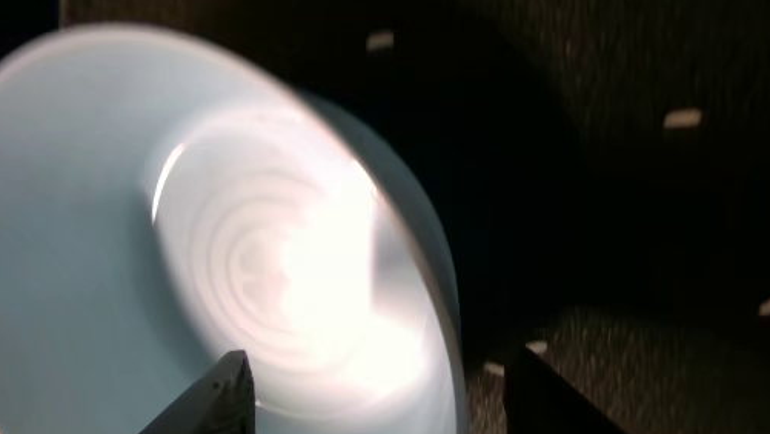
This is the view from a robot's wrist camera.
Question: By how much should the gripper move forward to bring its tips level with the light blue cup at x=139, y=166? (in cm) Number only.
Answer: 5.3

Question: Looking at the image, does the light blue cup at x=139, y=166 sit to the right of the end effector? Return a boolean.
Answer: False

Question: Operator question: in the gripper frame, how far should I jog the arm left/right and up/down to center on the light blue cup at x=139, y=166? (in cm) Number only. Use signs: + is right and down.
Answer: (-6.6, -2.6)

